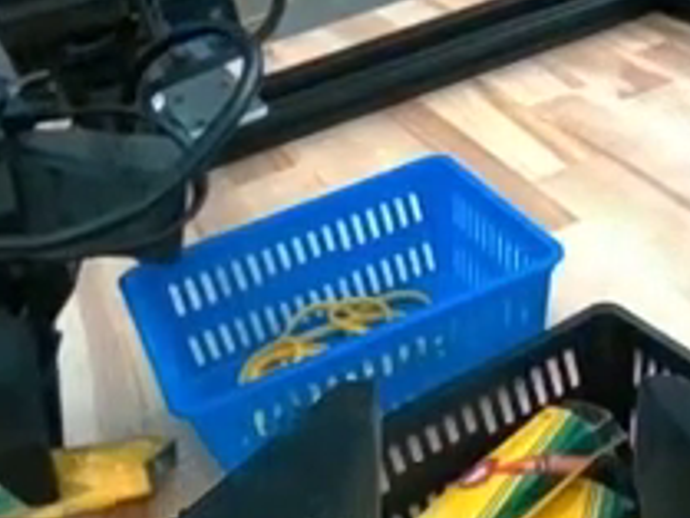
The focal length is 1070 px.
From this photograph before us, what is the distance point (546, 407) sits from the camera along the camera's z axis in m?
0.358

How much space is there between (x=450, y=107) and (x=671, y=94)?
0.442 ft

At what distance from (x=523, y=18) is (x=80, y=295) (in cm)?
35.5

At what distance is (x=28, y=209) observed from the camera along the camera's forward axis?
0.361 m

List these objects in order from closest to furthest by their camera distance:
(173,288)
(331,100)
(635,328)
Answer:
(635,328)
(173,288)
(331,100)

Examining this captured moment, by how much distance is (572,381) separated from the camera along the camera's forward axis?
0.361 m

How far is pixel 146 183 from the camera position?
14.33 inches

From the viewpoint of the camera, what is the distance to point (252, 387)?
1.195 feet

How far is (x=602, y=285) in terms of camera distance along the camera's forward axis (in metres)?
0.469

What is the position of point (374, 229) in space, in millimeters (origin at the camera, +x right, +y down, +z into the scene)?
(14, -13, 481)

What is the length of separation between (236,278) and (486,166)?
0.596ft

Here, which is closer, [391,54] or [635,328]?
[635,328]

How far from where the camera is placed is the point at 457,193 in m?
0.470

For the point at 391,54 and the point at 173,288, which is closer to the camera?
the point at 173,288

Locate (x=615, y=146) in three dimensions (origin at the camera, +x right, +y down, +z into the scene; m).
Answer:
(0.147, -0.061, 0.575)

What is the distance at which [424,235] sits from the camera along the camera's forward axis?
488mm

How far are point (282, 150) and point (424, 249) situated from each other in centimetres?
20.2

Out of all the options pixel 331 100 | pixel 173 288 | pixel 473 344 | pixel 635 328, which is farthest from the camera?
pixel 331 100

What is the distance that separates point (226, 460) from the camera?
1.250 ft

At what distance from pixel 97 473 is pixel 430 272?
17.2 cm

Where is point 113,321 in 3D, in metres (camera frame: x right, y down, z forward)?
(-0.111, 0.031, 0.538)

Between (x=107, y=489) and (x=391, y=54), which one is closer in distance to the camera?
(x=107, y=489)

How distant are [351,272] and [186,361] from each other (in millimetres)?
81
